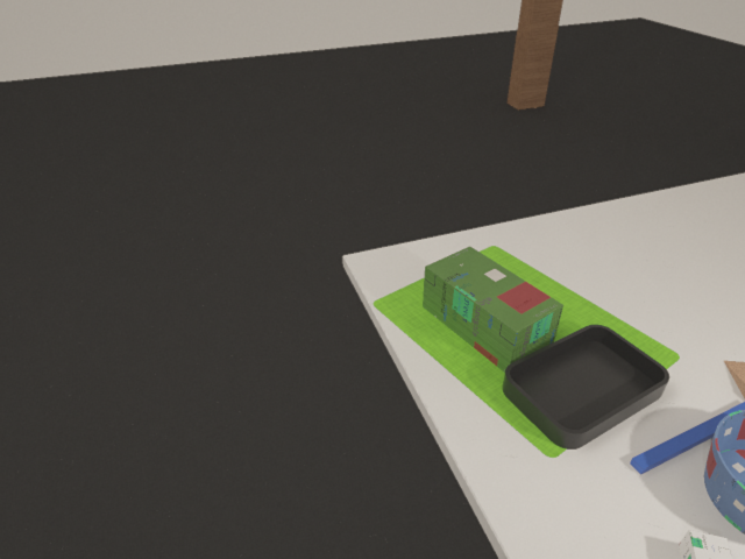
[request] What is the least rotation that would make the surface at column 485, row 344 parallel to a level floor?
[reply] 90 deg
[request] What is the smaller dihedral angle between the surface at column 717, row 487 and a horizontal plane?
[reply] 80 deg
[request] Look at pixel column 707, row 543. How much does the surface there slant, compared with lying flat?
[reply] 0 deg
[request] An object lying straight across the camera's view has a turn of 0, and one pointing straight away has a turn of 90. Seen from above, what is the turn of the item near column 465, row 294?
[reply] 54 deg
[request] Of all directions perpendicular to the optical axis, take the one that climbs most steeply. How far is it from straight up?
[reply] 37 deg
